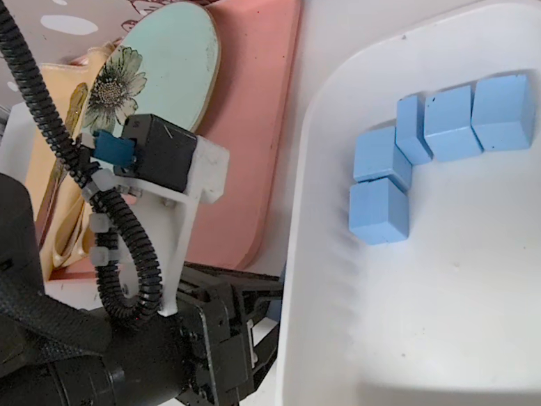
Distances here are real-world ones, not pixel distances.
The straight-line distance between pixel column 390, row 397 and pixel column 500, row 223 is 4.8 inches.
In this image, the depth of pixel column 231, row 84 is roughly 19.2 inches.
Looking through the camera, pixel column 449, row 386 is about 9.7 inches away.
Of the pair pixel column 500, row 223 and pixel column 383, row 76, the one farther out is pixel column 383, row 76.
The depth of pixel column 390, row 397 is 10.6 inches.
The camera is separated from pixel column 322, row 365 by 10.8 inches.
